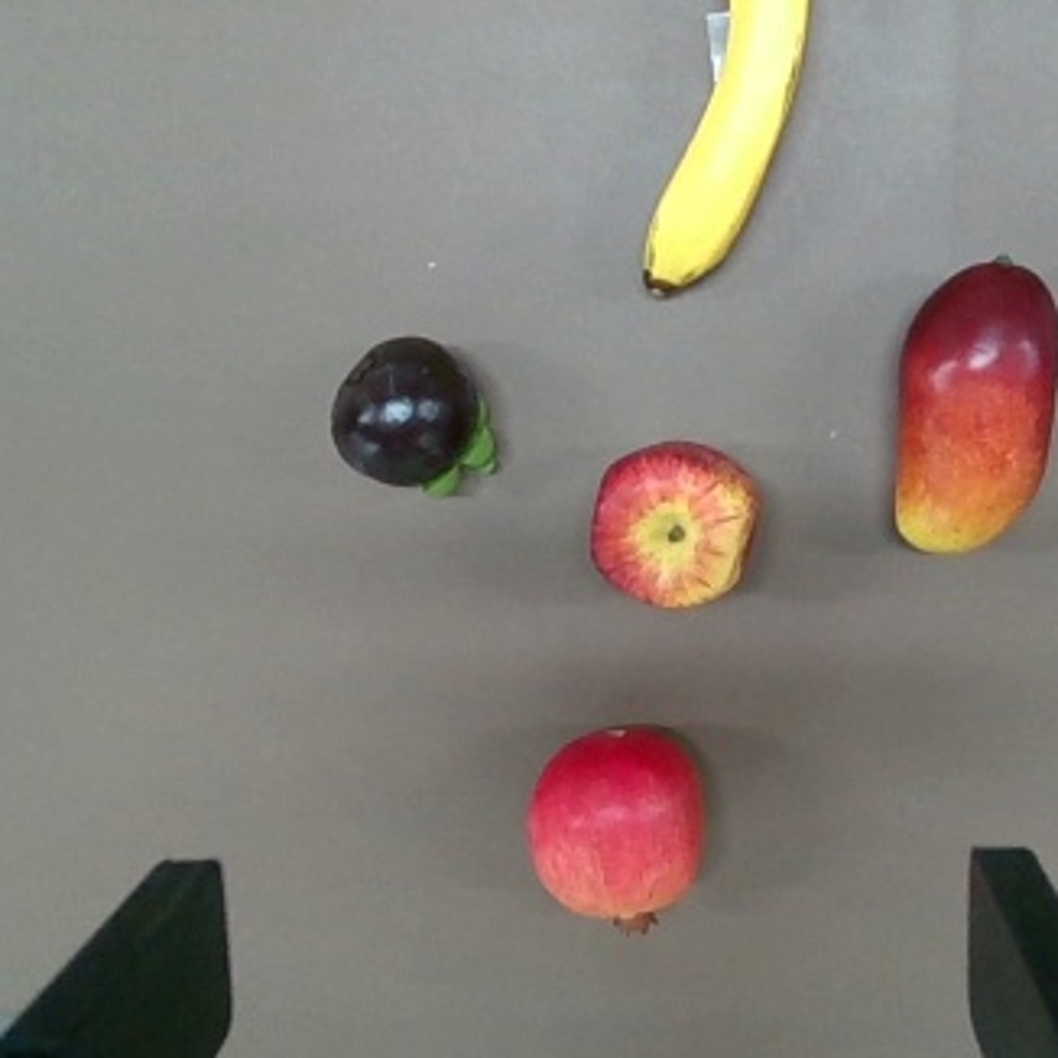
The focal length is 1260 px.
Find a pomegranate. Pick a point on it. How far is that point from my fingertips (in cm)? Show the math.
Where the fingertips would meet: at (606, 882), depth ≈ 16.4 cm
Pomegranate: at (615, 829), depth ≈ 51.0 cm
Ahead = object depth - fingertip depth = 51.0 - 16.4 = 34.6 cm
Right of the fingertips ≈ -1.8 cm
Down from the fingertips ≈ 10.9 cm
Straight-line distance = sqrt(ahead^2 + right^2 + down^2) = sqrt(34.6^2 + (-1.8)^2 + 10.9^2) = 36.3 cm
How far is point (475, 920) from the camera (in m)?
0.590
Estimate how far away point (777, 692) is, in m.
0.565
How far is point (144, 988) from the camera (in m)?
0.127
